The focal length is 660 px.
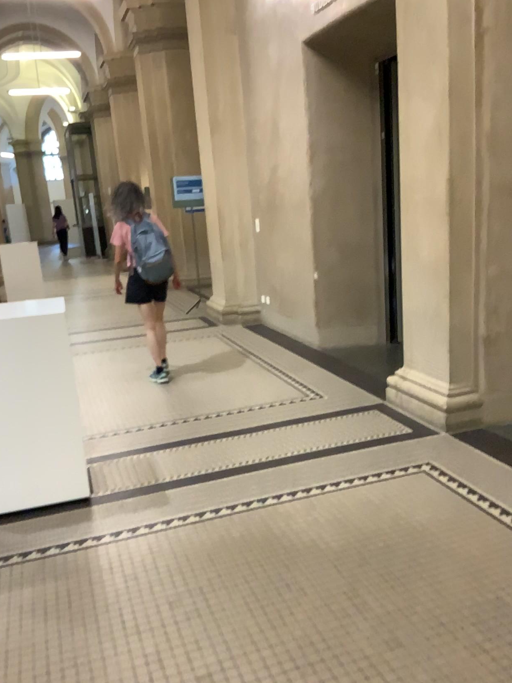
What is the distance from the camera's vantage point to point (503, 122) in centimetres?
373

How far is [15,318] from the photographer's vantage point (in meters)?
3.20

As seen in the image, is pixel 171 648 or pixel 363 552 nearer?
pixel 171 648

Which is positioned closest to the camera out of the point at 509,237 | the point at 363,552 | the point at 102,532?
the point at 363,552

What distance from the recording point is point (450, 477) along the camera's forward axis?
3331 mm

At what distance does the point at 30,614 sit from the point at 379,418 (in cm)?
250

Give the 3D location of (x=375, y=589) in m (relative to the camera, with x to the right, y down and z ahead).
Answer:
(0.45, 0.93, 2.45)

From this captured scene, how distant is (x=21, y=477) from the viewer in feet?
10.9

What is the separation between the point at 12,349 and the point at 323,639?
6.47 ft

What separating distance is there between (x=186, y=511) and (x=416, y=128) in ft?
8.53

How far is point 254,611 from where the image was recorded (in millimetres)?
2378

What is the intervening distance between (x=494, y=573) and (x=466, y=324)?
186 cm

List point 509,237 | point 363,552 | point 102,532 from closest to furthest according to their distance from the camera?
point 363,552
point 102,532
point 509,237

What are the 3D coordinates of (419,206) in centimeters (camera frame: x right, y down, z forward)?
(102, -84, 413)

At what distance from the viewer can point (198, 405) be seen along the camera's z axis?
4808 millimetres

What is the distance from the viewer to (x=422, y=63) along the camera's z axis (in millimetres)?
3833

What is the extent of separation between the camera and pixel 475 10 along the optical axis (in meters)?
3.61

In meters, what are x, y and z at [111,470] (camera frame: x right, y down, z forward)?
(-0.81, 0.73, 3.73)

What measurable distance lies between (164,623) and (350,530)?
941mm

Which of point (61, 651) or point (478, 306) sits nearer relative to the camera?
point (61, 651)

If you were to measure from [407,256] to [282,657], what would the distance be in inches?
114

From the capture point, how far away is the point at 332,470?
139 inches

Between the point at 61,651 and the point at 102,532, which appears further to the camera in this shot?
the point at 102,532
